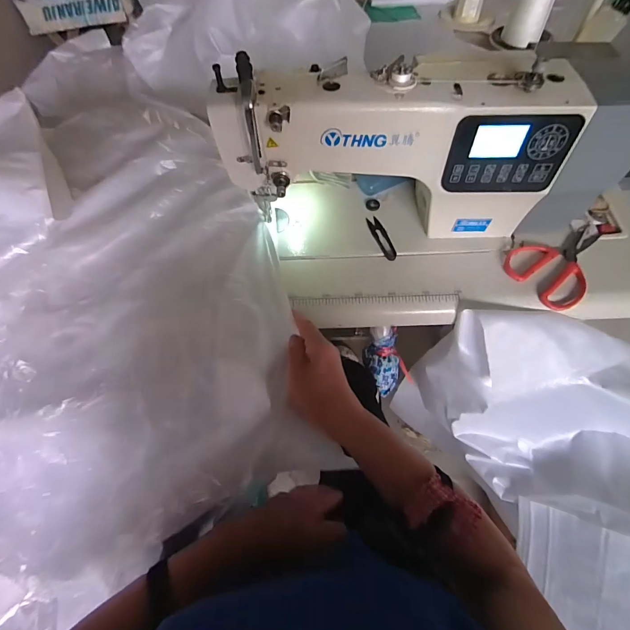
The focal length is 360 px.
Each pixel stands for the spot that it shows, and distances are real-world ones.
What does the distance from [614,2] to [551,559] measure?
3.176 feet

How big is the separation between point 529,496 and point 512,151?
604 millimetres

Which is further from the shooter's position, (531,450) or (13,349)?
(531,450)

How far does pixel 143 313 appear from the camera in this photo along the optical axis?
528mm

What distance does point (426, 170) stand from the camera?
488 mm

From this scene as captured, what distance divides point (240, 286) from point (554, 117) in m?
0.447

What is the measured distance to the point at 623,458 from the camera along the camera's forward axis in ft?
2.116

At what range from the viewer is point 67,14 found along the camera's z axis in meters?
1.664

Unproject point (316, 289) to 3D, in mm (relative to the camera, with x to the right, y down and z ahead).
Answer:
(3, -41, 575)

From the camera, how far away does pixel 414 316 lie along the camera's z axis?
22.22 inches

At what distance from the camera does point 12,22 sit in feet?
5.268

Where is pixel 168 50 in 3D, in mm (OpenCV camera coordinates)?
(-462, -832, 1121)

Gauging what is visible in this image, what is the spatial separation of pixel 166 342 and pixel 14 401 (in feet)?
0.771

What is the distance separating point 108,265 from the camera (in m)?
0.576

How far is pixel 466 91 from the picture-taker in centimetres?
42.8

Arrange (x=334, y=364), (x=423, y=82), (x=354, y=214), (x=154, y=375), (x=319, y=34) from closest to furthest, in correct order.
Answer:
1. (x=334, y=364)
2. (x=423, y=82)
3. (x=154, y=375)
4. (x=354, y=214)
5. (x=319, y=34)

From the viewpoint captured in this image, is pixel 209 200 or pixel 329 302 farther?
pixel 209 200

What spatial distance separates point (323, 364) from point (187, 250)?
335mm

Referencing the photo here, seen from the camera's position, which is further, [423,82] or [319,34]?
[319,34]

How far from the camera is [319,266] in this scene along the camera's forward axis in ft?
1.976

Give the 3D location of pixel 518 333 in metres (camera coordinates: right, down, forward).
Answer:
(0.301, 0.027, 0.531)

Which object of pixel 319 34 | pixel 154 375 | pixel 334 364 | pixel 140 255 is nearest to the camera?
pixel 334 364

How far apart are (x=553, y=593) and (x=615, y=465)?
24.7 centimetres
